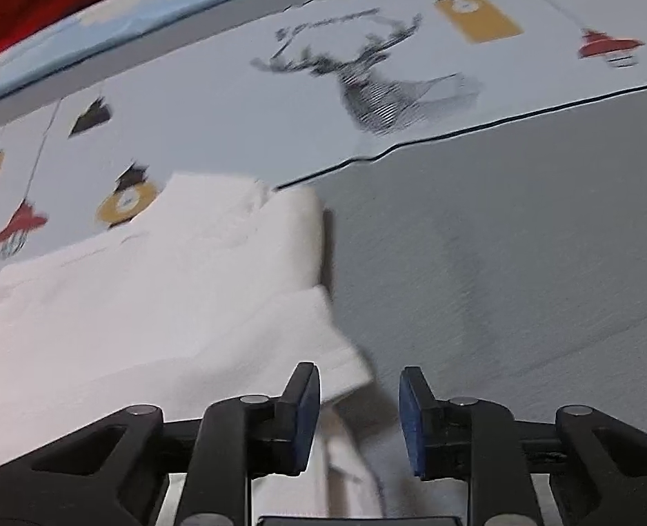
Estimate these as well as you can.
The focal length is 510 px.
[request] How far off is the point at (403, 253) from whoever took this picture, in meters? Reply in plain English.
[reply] Seen from the camera, the point at (403, 253) lies at a depth of 0.329 meters.
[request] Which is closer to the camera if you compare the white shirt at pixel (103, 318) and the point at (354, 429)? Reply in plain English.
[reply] Of the point at (354, 429) and the white shirt at pixel (103, 318), the one nearer the lens is the point at (354, 429).
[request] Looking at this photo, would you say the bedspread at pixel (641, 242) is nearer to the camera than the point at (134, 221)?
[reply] Yes.
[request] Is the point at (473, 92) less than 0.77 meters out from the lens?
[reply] Yes.
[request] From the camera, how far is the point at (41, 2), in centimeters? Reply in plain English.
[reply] The camera is separated from the point at (41, 2) by 75.6 centimeters.
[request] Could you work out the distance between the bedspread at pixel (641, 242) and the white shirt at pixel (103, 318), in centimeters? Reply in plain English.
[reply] The bedspread at pixel (641, 242) and the white shirt at pixel (103, 318) are 37.4 centimeters apart.
